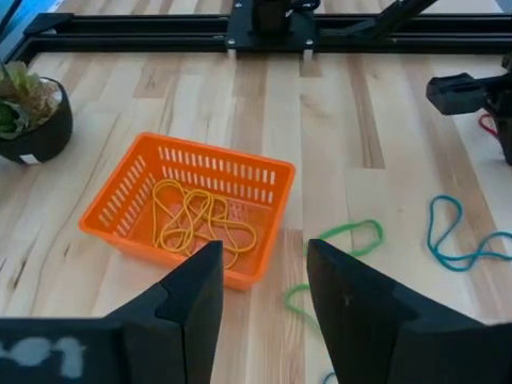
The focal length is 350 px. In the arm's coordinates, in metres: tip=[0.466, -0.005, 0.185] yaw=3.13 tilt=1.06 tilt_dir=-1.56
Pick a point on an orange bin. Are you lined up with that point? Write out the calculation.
Orange bin: at (250, 179)
Spot straight below the gripper: below the picture
Gap right in the picture ≈ -0.004 m
Gap up in the picture ≈ 0.167 m
Picture right, in the arm's axes = (cos(yaw), sin(yaw)) = (cos(3.13), sin(3.13)) = (-1.000, 0.012)
Picture up, in the arm's axes = (-sin(yaw), cos(yaw)) = (-0.012, -1.000)
Move = gap right × picture right + gap up × picture up = -0.004 × (-1.000, 0.012) + 0.167 × (-0.012, -1.000) = (0.002, -0.167) m
Goal = tip + move = (0.466, -0.005) + (0.002, -0.167) = (0.468, -0.172) m
Distance to move = √(0.002² + (-0.167)²) = 0.167 m
Lined up (within 0.02 m)? 0.167 ≥ 0.02, so no
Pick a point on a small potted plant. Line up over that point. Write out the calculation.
Small potted plant: at (3, 108)
Spot straight below the gripper: below the picture
Gap right in the picture ≈ -0.236 m
Gap up in the picture ≈ 0.216 m
Picture right, in the arm's axes = (cos(yaw), sin(yaw)) = (cos(3.13), sin(3.13)) = (-1.000, 0.012)
Picture up, in the arm's axes = (-sin(yaw), cos(yaw)) = (-0.012, -1.000)
Move = gap right × picture right + gap up × picture up = -0.236 × (-1.000, 0.012) + 0.216 × (-0.012, -1.000) = (0.233, -0.219) m
Goal = tip + move = (0.466, -0.005) + (0.233, -0.219) = (0.699, -0.224) m
Distance to move = √(0.233² + (-0.219)²) = 0.320 m
Lined up to begin with (within 0.02 m)? 0.320 ≥ 0.02, so no
